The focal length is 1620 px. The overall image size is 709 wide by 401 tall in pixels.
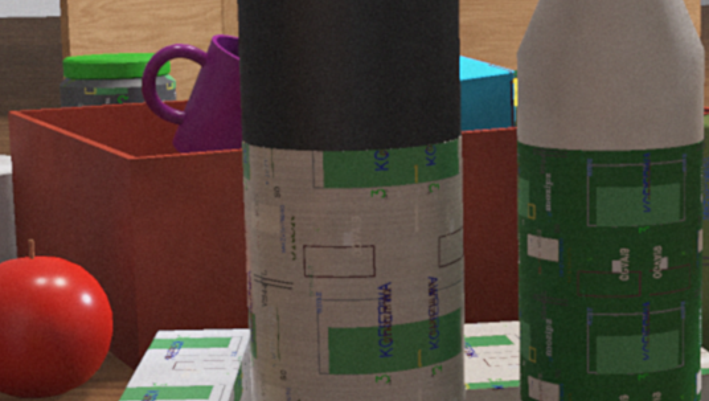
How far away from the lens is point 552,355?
2.150 feet

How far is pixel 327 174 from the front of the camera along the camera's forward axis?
61.1 cm

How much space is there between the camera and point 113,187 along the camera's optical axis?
35.75 inches

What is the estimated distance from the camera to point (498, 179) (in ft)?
3.17

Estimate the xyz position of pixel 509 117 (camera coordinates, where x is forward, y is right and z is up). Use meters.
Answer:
(1.021, 0.098, 0.053)

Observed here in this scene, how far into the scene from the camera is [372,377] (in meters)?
0.62

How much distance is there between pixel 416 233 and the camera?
0.62 m

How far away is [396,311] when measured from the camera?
2.040ft

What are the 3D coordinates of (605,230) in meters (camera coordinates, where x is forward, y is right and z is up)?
(0.636, 0.099, -0.012)

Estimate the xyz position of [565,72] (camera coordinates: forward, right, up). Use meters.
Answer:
(0.633, 0.083, 0.050)

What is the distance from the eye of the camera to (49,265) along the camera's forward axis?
0.84 metres

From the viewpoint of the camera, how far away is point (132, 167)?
2.868 ft
